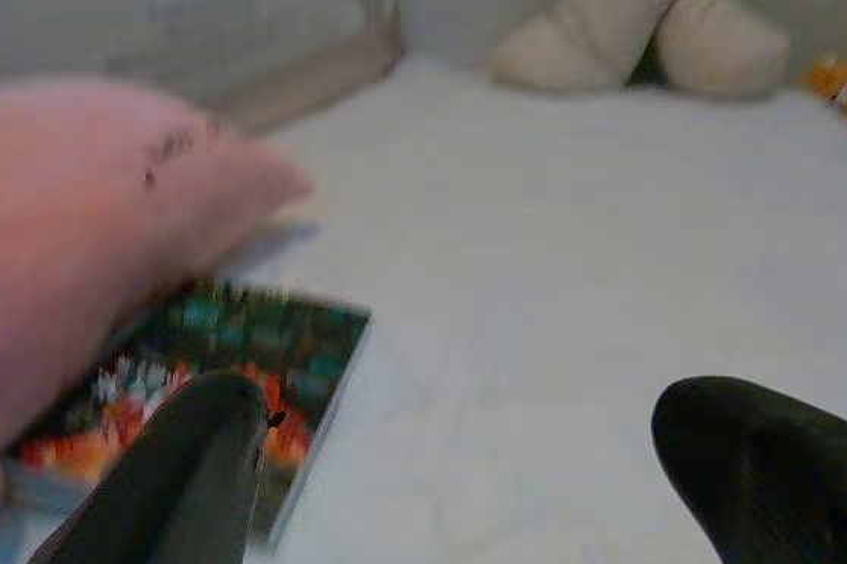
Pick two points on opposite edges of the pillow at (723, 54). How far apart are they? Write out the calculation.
Actual size ≈ 19.9 cm
Endpoints: (670, 12), (770, 91)
Apparent size = √((770 − 670)² + (91 − 12)²) = 127 px
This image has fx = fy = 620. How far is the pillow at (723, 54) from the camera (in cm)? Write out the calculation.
Depth = focal length × actual size / apparent size = 620 × 19.9 / 127 = 97.1 cm
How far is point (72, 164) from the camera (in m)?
0.363
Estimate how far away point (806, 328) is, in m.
0.453
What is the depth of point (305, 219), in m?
0.596
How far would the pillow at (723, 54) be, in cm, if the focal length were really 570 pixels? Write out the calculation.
Depth = focal length × actual size / apparent size = 570 × 19.9 / 127 = 89.3 cm
